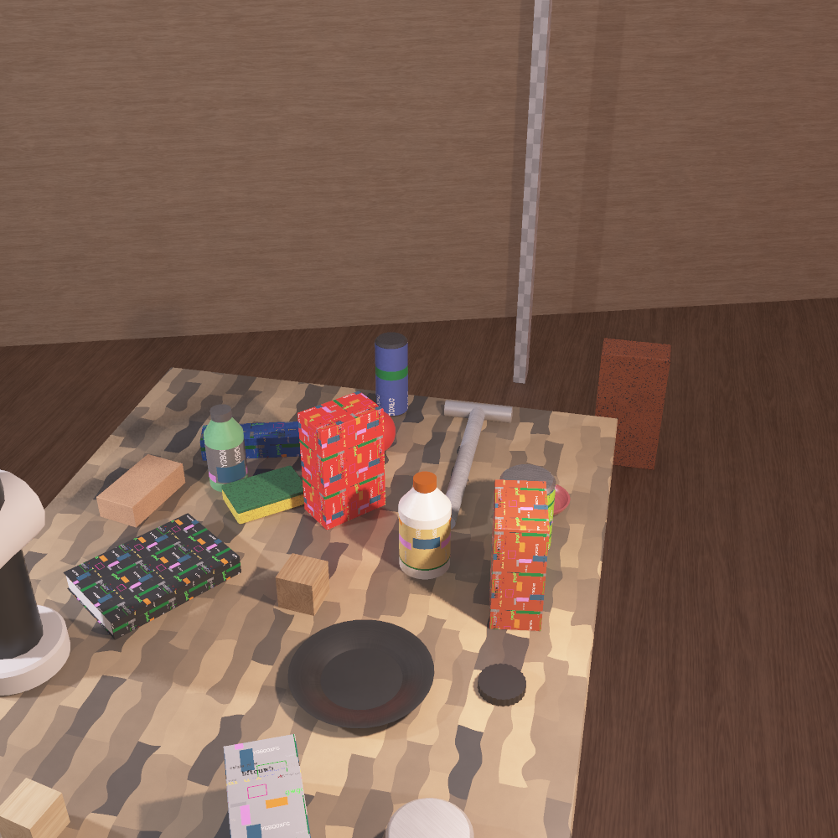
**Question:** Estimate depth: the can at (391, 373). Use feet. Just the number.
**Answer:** 5.3

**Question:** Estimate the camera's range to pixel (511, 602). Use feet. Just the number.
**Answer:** 4.0

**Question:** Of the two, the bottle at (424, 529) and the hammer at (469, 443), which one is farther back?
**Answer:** hammer

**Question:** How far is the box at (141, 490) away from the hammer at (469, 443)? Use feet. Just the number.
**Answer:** 1.6

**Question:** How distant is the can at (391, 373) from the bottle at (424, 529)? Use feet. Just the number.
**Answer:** 1.3

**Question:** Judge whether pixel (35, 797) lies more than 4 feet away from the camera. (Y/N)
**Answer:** N.

